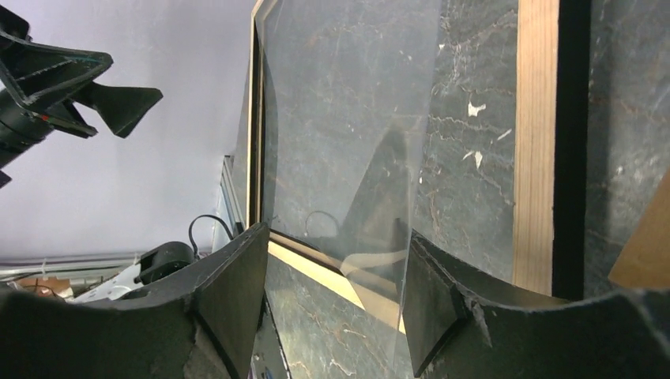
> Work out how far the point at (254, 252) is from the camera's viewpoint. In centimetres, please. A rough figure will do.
12 cm
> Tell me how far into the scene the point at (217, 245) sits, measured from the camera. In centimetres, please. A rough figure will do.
81 cm
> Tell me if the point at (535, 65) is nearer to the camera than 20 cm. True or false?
True
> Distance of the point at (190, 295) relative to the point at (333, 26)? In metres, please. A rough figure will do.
0.29 m
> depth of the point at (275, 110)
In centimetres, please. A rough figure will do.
45 cm
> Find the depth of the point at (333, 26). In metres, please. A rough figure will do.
0.31 m
